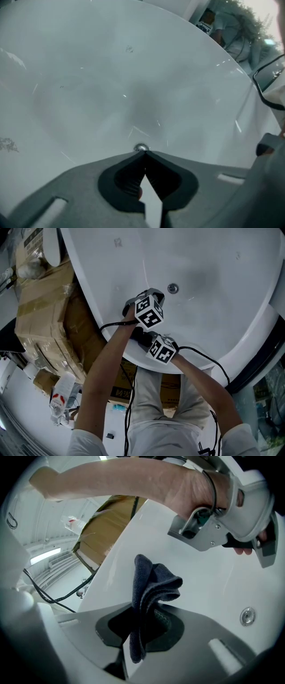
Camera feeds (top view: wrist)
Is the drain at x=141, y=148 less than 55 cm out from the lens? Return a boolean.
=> true
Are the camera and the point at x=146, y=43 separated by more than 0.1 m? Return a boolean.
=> true
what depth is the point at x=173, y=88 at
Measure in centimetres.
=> I'd estimate 32.8 cm.
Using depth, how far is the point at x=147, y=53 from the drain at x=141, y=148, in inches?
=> Around 16.4 in.
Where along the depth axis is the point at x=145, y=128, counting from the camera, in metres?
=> Approximately 0.357 m.
